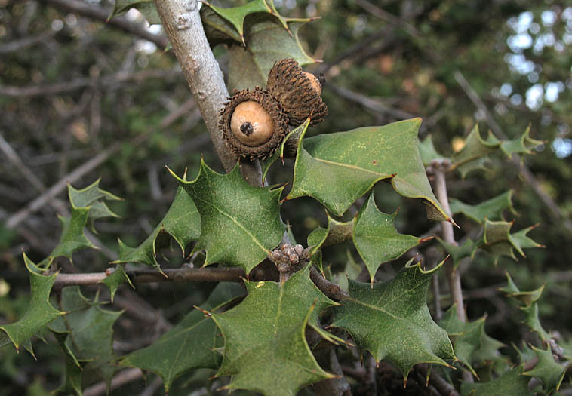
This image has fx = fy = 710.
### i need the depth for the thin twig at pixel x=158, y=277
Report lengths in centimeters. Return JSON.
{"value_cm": 19.2}

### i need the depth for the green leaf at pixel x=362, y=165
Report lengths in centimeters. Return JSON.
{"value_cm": 16.6}

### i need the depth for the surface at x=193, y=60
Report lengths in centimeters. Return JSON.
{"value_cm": 18.0}

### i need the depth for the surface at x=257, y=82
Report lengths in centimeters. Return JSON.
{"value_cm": 19.9}

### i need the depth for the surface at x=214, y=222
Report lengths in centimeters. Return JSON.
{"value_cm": 17.3}

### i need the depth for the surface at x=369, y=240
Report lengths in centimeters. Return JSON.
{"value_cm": 16.5}

